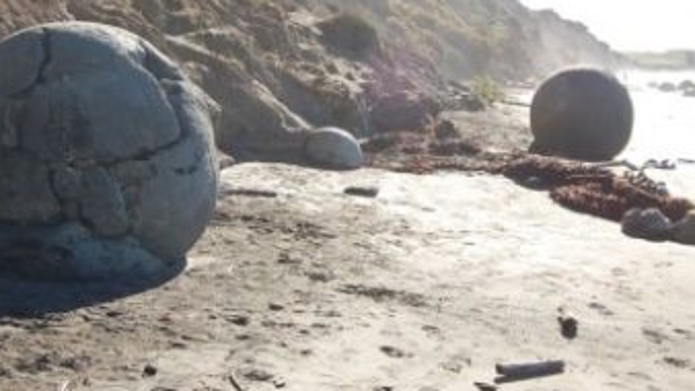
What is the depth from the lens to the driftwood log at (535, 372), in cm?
457.8
